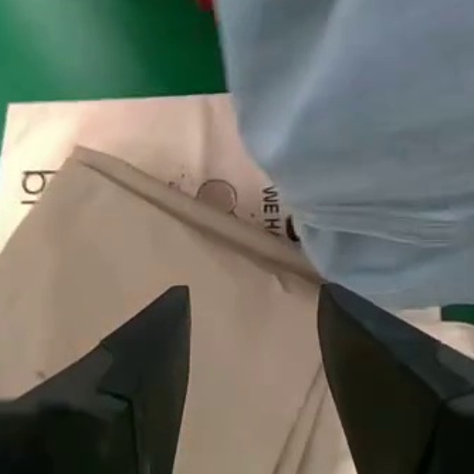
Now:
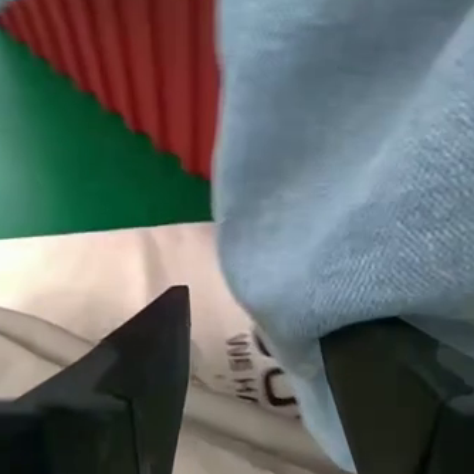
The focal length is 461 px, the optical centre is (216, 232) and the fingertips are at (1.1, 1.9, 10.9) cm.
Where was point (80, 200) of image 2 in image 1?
[157, 67]
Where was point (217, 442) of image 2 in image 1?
[239, 251]
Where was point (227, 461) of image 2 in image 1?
[243, 265]
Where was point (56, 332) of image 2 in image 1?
[133, 170]
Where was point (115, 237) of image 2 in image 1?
[182, 102]
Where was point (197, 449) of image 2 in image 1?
[223, 254]
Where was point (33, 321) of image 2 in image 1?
[117, 162]
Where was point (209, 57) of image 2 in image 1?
out of view
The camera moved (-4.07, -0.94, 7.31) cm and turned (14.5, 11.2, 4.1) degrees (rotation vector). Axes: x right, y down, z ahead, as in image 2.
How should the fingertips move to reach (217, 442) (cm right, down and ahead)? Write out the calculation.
Match in image 1: (239, 251)
Lens distortion: small
Corrected for the turn = (239, 251) rotated by (-14.5, -11.2, -4.1) degrees = (153, 374)
Shift in y = 374 - 442 = -68 px
Pixels from centre = 374 - 232 = 142 px
Depth = (focal length · move down - pixels from centre · move ahead) / shift = (461 · (-0.94) - 142 · 7.31) / (-68) = (-433.34 - 1038.02) / (-68) = -1471.36 / (-68) = 21.6 cm
Right of the camera = (x - centre x) · depth / focal length = (217 - 216) · 21.6 / 461 = 0.0 cm
Down from the camera = (y - centre y) · depth / focal length = (442 - 232) · 21.6 / 461 = 9.8 cm
From the fingertips = (right, down, depth) - fingertips = (0.0, 9.8, 21.6) - (1.1, 1.9, 10.9) = (-1.1, 7.9, 10.7) cm
Would the fingertips close on that exact spot? no
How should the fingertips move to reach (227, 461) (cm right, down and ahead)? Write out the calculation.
Match in image 1: (243, 265)
Lens distortion: small
Corrected for the turn = (243, 265) rotated by (-14.5, -11.2, -4.1) degrees = (158, 389)
Shift in y = 389 - 461 = -72 px
Pixels from centre = 389 - 232 = 157 px
Depth = (focal length · move down - pixels from centre · move ahead) / shift = (461 · (-0.94) - 157 · 7.31) / (-72) = (-433.34 - 1147.67) / (-72) = -1581.01 / (-72) = 22.0 cm
Right of the camera = (x - centre x) · depth / focal length = (227 - 216) · 22.0 / 461 = 0.5 cm
Down from the camera = (y - centre y) · depth / focal length = (461 - 232) · 22.0 / 461 = 10.9 cm
From the fingertips = (right, down, depth) - fingertips = (0.5, 10.9, 22.0) - (1.1, 1.9, 10.9) = (-0.6, 9.0, 11.1) cm
Would the fingertips close on that exact spot? no
